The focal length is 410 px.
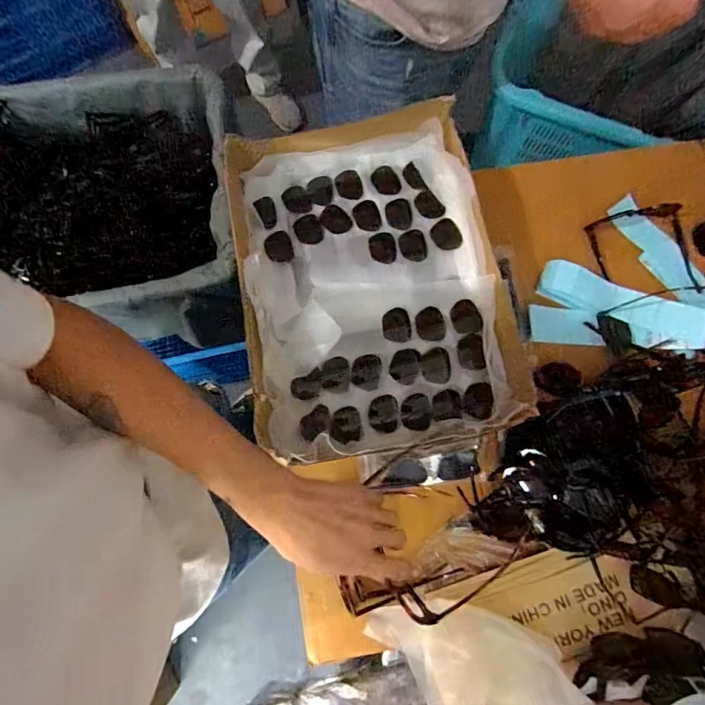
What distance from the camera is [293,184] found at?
0.604 metres

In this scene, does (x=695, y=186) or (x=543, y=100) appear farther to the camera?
(x=543, y=100)

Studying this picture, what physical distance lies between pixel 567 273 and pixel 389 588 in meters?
0.498

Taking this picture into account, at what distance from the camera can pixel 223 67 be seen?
1.395 meters

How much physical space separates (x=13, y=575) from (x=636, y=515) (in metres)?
0.578

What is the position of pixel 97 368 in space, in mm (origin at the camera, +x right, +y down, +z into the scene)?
(-198, 12, 322)

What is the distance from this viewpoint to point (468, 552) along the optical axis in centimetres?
54.1

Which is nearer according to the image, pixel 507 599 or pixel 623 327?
pixel 507 599

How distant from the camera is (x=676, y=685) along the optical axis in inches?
17.61

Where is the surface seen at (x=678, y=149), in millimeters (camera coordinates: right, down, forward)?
(500, -312, 637)

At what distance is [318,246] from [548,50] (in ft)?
2.428

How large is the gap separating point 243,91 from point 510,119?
1.065 meters

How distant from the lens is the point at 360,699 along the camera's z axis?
517 mm

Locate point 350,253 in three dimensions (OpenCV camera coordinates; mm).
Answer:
(-3, -141, 588)

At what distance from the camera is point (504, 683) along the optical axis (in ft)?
1.602

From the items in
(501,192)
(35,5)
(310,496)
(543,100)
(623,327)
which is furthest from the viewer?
(35,5)

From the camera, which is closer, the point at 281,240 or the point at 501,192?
the point at 281,240

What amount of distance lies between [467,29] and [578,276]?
41.9 cm

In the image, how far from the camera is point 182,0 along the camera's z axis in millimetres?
1131

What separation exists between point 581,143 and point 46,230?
1.006 metres

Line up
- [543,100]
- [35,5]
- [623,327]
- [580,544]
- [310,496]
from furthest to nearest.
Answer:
[35,5], [543,100], [623,327], [580,544], [310,496]

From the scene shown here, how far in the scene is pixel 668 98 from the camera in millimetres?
911

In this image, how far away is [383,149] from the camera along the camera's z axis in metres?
0.593
